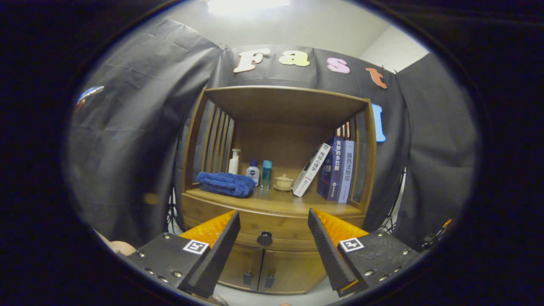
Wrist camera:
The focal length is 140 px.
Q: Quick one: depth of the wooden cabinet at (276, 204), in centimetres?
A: 40.4 centimetres
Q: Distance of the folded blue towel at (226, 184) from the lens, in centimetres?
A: 40.8 centimetres
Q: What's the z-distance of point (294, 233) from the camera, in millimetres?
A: 313 millimetres
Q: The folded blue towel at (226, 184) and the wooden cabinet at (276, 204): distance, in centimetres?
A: 17.0 centimetres
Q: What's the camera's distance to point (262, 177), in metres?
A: 0.676 metres
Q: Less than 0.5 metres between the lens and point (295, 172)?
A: No
